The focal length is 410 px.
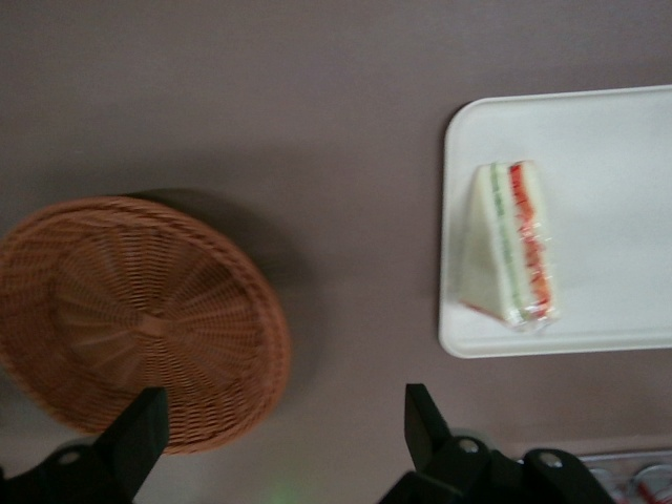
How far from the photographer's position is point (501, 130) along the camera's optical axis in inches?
14.13

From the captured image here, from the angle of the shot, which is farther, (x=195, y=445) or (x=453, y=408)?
(x=453, y=408)

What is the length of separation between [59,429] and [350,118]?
1.707ft

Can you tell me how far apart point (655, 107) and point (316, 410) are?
1.499ft

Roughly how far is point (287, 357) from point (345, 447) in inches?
7.90

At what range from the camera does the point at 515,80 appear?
0.34 metres

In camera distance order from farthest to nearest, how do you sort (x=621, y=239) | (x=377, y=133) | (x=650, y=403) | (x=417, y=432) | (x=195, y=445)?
(x=650, y=403)
(x=195, y=445)
(x=621, y=239)
(x=377, y=133)
(x=417, y=432)

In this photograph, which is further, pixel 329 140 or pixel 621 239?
pixel 621 239

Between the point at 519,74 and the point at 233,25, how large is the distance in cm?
24.2

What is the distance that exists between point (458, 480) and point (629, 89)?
387mm

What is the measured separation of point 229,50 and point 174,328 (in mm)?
276

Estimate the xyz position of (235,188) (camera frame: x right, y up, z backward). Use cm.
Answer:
(-9.7, 6.5, -38.4)

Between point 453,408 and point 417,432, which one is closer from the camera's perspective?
point 417,432

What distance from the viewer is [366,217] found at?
395 millimetres

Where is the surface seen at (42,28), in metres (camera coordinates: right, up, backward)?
(-0.243, 0.188, -0.334)

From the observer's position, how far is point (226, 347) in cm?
43.9

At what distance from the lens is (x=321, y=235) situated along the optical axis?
1.322 feet

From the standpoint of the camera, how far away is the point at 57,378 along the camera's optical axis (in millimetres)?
435

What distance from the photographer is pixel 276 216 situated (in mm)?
395

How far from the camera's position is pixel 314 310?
1.431 ft

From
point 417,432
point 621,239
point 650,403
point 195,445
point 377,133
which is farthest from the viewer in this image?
point 650,403

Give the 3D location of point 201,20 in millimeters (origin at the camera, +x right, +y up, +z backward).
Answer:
(-112, 193, -330)

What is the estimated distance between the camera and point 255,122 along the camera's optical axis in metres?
0.36
